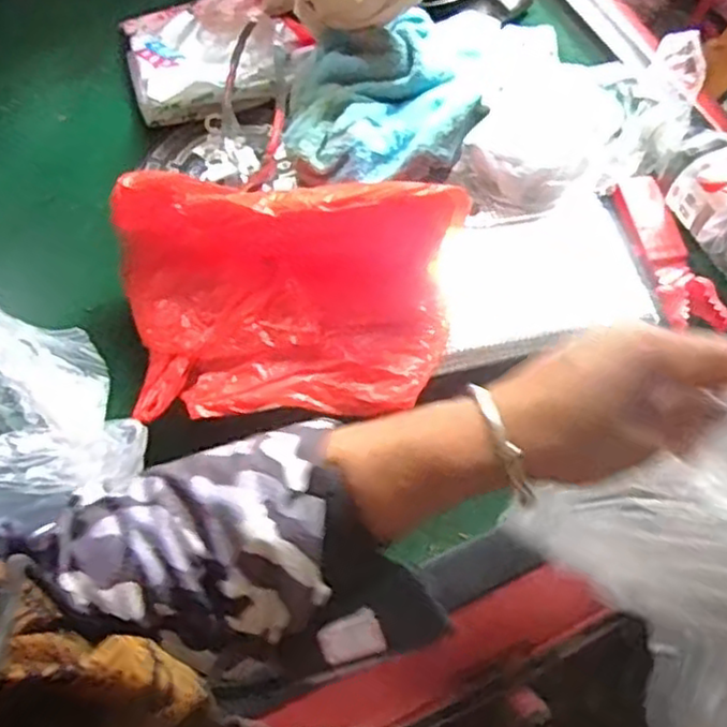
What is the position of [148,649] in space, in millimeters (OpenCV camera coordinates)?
(-77, 103, 274)

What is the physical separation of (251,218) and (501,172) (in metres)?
0.214

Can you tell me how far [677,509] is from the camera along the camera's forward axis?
36.4 centimetres

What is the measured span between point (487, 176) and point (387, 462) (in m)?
0.395

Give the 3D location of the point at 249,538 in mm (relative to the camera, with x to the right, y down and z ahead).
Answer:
(-44, 68, 294)

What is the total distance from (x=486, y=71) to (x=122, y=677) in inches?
22.58

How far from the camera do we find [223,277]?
596 millimetres

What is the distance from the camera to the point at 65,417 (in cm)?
52.1

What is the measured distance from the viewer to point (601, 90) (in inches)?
27.37

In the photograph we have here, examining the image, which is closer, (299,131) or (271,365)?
(271,365)

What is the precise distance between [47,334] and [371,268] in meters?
0.241

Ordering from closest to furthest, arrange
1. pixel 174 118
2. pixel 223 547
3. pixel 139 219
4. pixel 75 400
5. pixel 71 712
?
pixel 71 712 → pixel 223 547 → pixel 75 400 → pixel 139 219 → pixel 174 118

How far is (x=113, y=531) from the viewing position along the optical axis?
30.5 cm

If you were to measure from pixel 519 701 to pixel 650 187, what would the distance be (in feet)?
2.042

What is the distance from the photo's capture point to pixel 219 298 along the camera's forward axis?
59.8 centimetres

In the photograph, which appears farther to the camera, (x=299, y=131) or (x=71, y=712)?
(x=299, y=131)

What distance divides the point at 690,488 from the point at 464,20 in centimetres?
55.8

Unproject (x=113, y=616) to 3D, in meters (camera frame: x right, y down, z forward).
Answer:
(-0.096, 0.097, 0.292)

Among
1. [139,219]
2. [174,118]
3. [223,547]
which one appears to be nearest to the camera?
[223,547]

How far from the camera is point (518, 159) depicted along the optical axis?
0.634m

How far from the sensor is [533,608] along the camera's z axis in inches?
21.05

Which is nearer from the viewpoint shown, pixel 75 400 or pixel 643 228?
pixel 75 400

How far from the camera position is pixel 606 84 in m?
0.701
